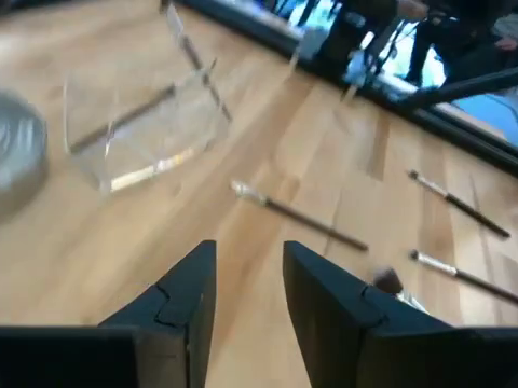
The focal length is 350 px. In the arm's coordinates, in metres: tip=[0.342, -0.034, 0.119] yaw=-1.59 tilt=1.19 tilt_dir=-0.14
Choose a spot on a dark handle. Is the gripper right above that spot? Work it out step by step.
Dark handle: pixel (451, 198)
Spot straight below the gripper: below the picture
Error right in the picture ≈ 0.327 m
Error up in the picture ≈ 0.252 m
Picture right, in the arm's axes = (cos(yaw), sin(yaw)) = (cos(-1.59), sin(-1.59)) = (-0.019, -1.000)
Picture up, in the arm's axes = (-sin(yaw), cos(yaw)) = (1.000, -0.019)
Move = error right · picture right + error up · picture up = 0.327 · (-0.019, -1.000) + 0.252 · (1.000, -0.019) = (0.246, -0.332) m
New position = tip + move = (0.342, -0.034) + (0.246, -0.332) = (0.588, -0.366) m
Distance to move = √(0.246² + (-0.332)²) = 0.413 m
Lined up (within 0.02 m)? 0.413 ≥ 0.02, so no
